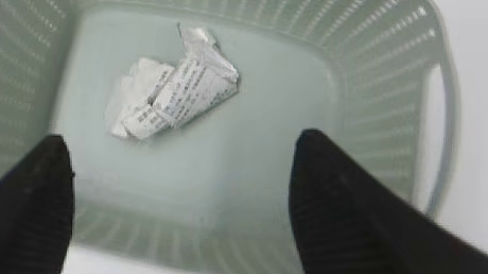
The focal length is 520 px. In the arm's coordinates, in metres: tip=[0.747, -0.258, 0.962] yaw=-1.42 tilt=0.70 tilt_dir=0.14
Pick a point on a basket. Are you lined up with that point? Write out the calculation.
Basket: at (9, 107)
Where the gripper would land if lowered straight down: (177, 196)
Offset right in the picture ≈ -0.082 m
Offset up in the picture ≈ 0.043 m
Picture right, in the arm's axes = (cos(yaw), sin(yaw)) = (cos(-1.42), sin(-1.42)) = (0.150, -0.989)
Picture up, in the arm's axes = (-sin(yaw), cos(yaw)) = (0.989, 0.150)
Move = offset right * picture right + offset up * picture up = -0.082 * (0.150, -0.989) + 0.043 * (0.989, 0.150) = (0.030, 0.088) m
Target = tip + move = (0.747, -0.258) + (0.030, 0.088) = (0.777, -0.170) m
Length of the move = sqrt(0.030^2 + 0.088^2) = 0.093 m
Lined up (within 0.02 m)? 0.093 >= 0.02, so no
